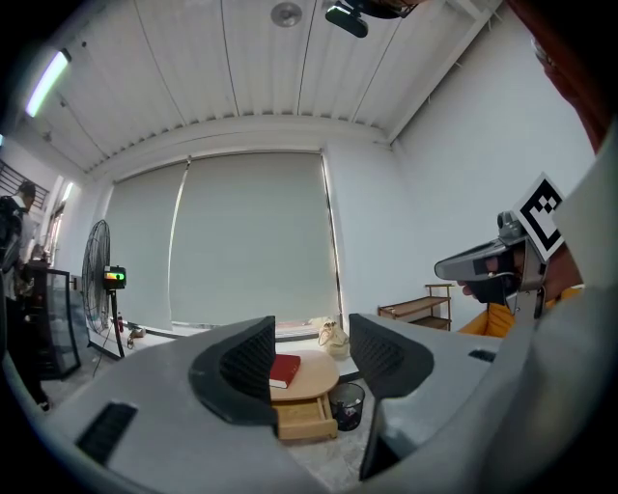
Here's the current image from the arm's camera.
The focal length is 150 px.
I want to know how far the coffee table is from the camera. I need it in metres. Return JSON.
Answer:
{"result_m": 0.67}
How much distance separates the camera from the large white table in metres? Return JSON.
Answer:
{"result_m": null}
